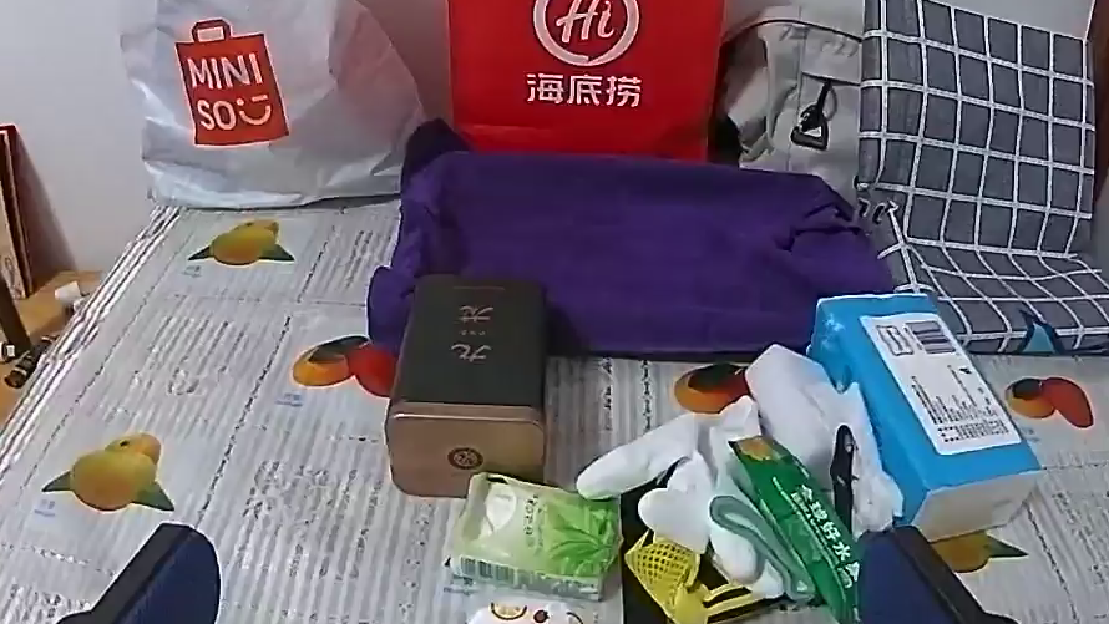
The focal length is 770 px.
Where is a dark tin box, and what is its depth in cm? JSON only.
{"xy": [467, 382], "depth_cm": 38.8}
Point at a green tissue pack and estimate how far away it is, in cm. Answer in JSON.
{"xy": [542, 539], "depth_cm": 35.7}
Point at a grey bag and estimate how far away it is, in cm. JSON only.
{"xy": [790, 95], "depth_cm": 63.8}
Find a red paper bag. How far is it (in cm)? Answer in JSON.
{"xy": [588, 9], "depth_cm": 58.3}
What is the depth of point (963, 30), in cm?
56.2
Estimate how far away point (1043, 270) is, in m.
0.58
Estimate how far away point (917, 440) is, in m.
0.37
